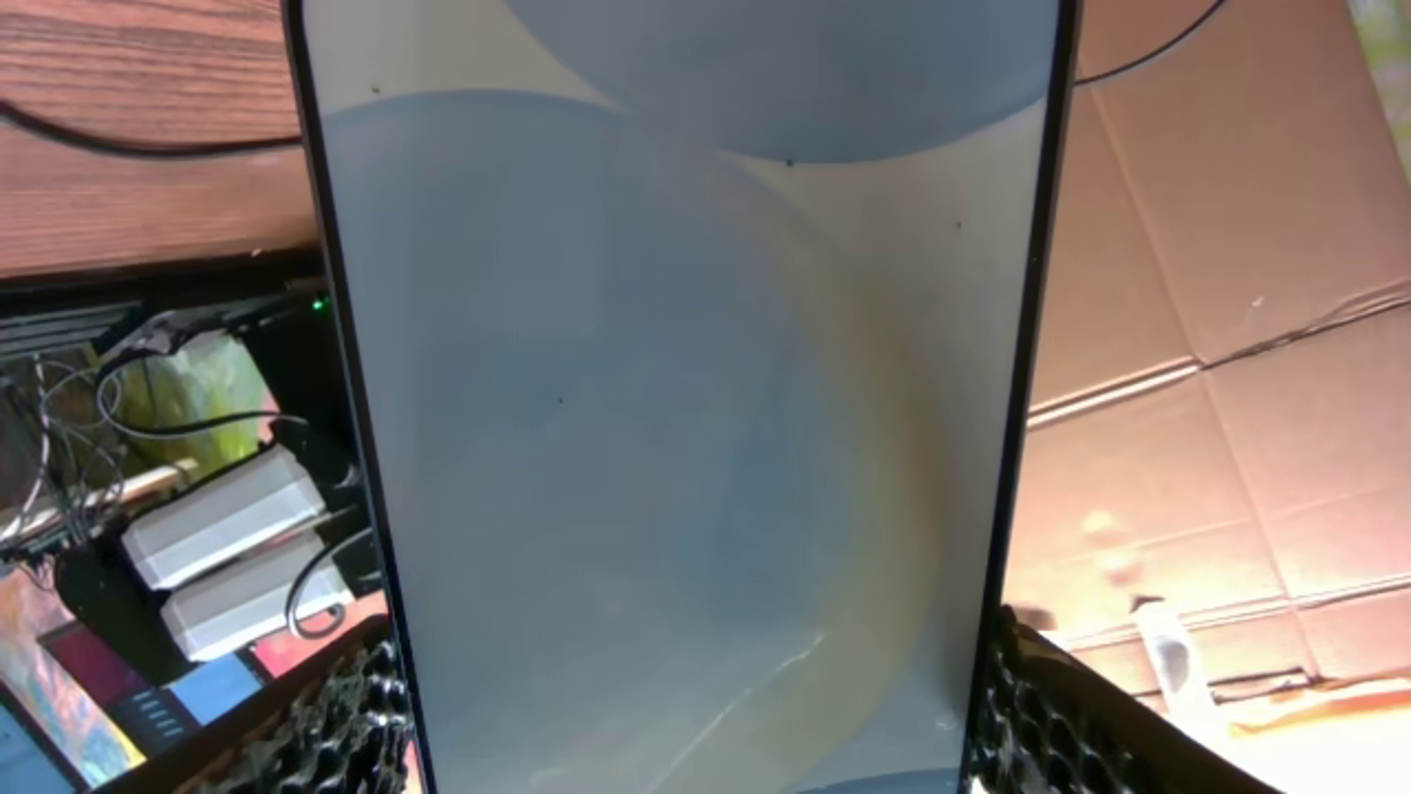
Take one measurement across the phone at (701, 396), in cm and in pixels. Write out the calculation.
Real size ≈ 7.5 cm
Edges: (353, 396), (1028, 396)
Size in pixels = 1028 − 353 = 675 px
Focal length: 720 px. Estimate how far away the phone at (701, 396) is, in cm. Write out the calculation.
Depth = focal length × real size ÷ size in pixels = 720 × 7.5 ÷ 675 = 8.0 cm
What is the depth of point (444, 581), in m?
0.086
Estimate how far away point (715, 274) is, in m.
0.074
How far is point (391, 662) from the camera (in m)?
0.085
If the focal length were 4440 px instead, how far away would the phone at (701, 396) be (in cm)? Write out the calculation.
Depth = focal length × real size ÷ size in pixels = 4440 × 7.5 ÷ 675 = 49.3 cm
